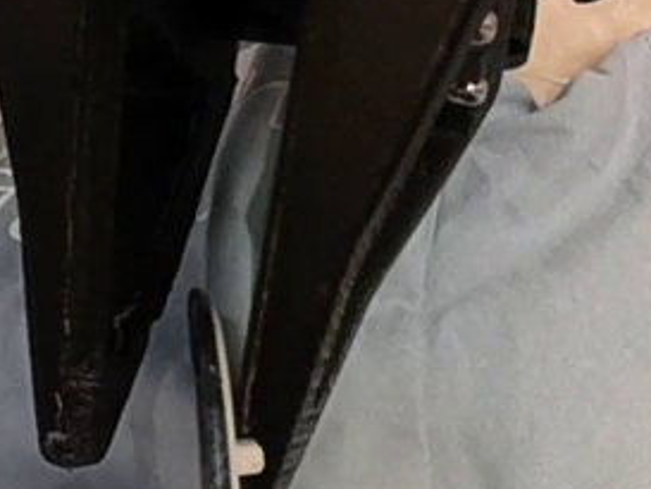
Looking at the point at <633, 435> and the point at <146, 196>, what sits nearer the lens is the point at <146, 196>.
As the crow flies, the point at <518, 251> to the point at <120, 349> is 112 mm.
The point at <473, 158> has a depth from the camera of 195 mm.
